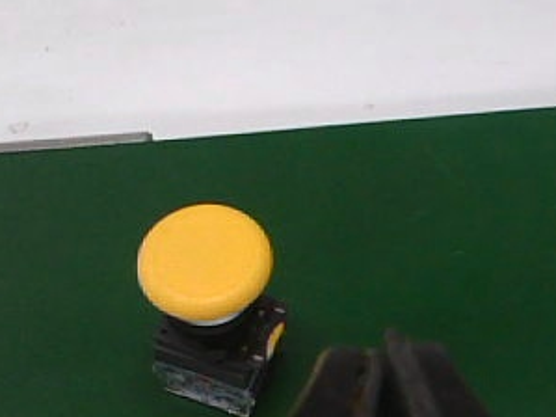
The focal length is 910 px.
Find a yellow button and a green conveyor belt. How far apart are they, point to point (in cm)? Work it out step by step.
Yellow button: at (203, 265), depth ≈ 26.7 cm
Green conveyor belt: at (493, 237), depth ≈ 35.7 cm
Gap in the image plane ≈ 9.7 cm
Depth gap = 35.7 - 26.7 = 9.0 cm
Straight-line distance = sqrt(gap in the image plane^2 + depth gap^2) = sqrt(9.7^2 + 9.0^2) = 13.2 cm
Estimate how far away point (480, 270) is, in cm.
34.9
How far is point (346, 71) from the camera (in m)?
0.499
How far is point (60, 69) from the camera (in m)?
0.487
